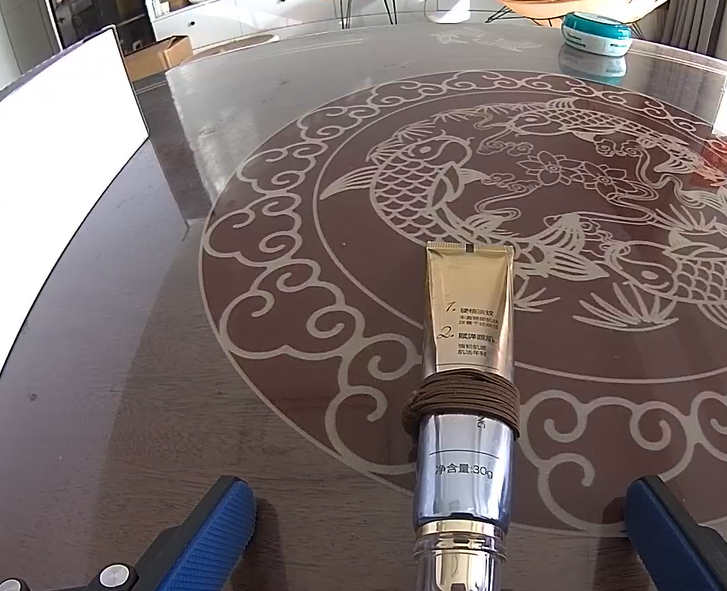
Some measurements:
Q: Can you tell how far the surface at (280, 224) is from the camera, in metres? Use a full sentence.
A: The camera sees the surface at (280, 224) at a depth of 0.209 metres.
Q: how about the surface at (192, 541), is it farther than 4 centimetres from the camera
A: yes
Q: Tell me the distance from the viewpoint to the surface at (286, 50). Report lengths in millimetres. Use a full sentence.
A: The range from the camera to the surface at (286, 50) is 446 millimetres.
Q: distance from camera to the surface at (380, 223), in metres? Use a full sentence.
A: The depth of the surface at (380, 223) is 0.199 metres.
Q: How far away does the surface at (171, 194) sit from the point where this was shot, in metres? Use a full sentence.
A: The range from the camera to the surface at (171, 194) is 0.253 metres.
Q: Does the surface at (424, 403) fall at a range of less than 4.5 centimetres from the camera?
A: no
